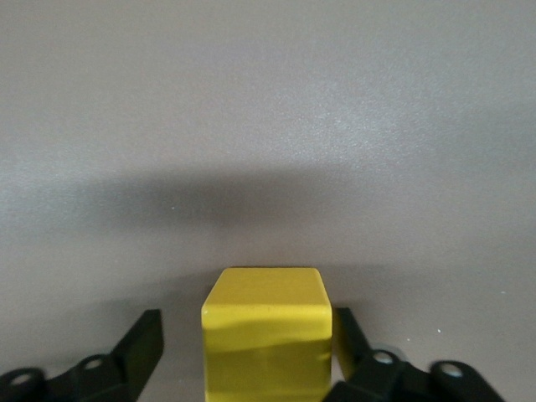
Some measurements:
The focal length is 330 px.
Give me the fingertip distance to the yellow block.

Around 0.037 m.

